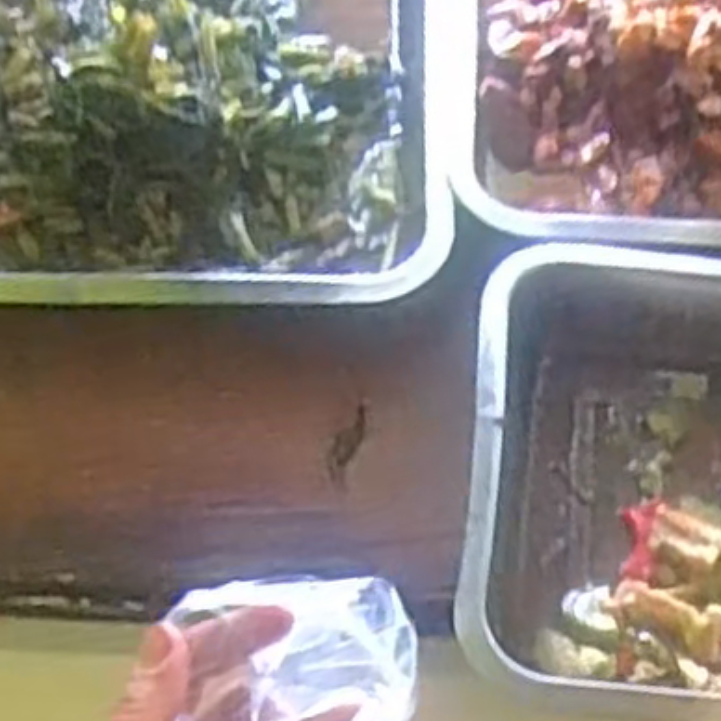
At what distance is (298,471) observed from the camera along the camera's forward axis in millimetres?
529

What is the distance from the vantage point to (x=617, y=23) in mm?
583

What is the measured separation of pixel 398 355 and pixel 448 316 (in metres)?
0.027

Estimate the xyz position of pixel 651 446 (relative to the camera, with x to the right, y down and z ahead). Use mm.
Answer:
(122, 36, 526)

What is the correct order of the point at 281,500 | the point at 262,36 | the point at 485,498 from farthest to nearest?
the point at 262,36 > the point at 281,500 > the point at 485,498

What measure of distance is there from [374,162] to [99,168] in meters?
0.126

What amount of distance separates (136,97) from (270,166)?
0.067m

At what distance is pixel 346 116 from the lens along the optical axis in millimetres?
606

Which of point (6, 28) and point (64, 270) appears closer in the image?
point (64, 270)

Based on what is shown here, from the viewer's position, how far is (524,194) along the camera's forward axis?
57.8 centimetres

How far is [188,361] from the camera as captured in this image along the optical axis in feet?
1.789

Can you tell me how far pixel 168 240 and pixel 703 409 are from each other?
247 millimetres

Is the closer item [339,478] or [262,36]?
[339,478]

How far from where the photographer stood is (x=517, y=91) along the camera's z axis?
23.24 inches

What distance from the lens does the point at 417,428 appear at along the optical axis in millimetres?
530

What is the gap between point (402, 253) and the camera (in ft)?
1.849

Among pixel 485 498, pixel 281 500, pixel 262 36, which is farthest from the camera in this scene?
pixel 262 36

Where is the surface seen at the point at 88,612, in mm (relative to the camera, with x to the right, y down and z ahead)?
(-110, 102, 501)

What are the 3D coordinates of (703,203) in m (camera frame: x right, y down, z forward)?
(0.152, -0.069, 0.561)

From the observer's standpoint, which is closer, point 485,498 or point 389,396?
point 485,498

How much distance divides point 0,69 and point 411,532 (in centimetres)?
30.3

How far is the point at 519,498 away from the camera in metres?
0.501

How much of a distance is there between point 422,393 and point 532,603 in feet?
0.337
